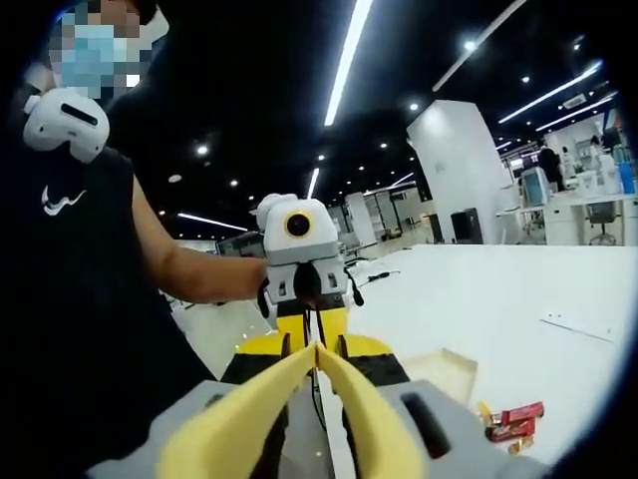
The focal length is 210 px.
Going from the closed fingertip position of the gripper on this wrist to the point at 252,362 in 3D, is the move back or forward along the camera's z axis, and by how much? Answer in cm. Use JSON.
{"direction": "back", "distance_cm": 5.1}

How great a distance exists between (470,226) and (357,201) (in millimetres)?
3405

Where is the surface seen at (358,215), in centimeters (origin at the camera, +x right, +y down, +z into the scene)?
(112.4, -72.0, 540.9)

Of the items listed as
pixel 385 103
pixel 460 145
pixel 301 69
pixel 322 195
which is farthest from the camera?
pixel 322 195

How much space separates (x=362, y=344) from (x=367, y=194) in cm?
564.0

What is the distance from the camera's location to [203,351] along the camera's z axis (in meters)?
2.676

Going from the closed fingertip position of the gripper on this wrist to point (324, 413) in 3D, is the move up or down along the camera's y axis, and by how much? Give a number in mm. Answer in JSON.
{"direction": "down", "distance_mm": 312}

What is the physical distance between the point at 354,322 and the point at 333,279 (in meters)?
0.654

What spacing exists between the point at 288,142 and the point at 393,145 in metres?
2.250

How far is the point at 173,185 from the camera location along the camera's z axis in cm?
321.4

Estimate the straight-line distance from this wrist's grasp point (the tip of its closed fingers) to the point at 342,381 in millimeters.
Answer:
65

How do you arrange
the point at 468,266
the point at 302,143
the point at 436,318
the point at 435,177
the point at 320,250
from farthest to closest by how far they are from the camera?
the point at 302,143, the point at 435,177, the point at 468,266, the point at 436,318, the point at 320,250

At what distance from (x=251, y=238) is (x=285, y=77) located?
14.408ft

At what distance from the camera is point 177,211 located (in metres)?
4.193

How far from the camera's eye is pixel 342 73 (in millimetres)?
1544

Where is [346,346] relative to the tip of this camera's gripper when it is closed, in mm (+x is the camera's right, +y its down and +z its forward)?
(4, -4, -33)

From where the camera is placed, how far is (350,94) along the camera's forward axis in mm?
2266

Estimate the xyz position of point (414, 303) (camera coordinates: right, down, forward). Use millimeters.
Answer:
(393, 244, 747)

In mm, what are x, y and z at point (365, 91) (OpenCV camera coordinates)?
(667, -2019, 2225)

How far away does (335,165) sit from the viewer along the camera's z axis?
437.2cm

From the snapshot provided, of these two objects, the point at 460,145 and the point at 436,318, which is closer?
the point at 436,318

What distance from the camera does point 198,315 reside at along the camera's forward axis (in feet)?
15.134

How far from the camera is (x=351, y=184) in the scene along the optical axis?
5.261 m

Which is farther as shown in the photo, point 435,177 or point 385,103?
point 435,177

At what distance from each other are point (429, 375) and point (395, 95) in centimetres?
326.5

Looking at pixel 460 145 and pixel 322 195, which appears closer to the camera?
pixel 460 145

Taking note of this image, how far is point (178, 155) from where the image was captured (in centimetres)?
251.2
